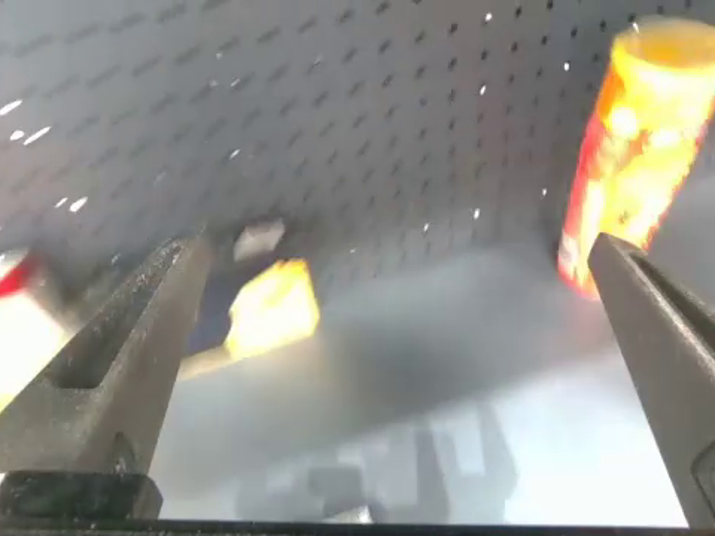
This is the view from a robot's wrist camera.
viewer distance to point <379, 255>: 45.6 cm
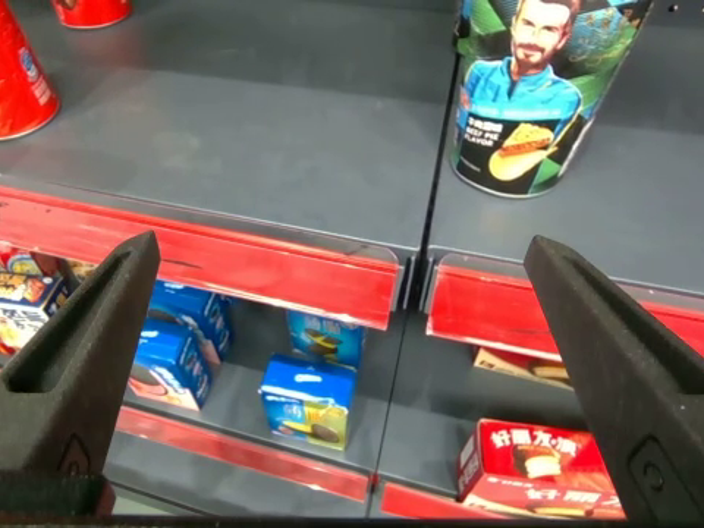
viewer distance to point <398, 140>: 32.1 cm
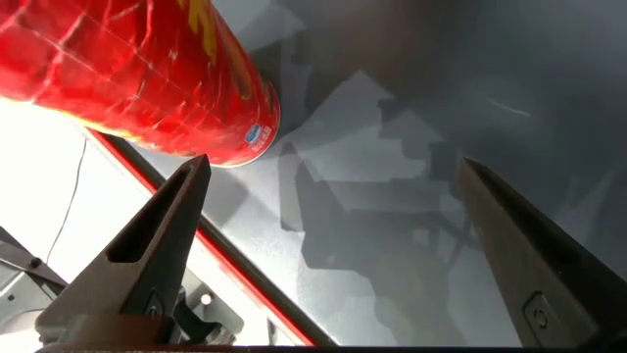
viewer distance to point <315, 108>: 22.3 cm
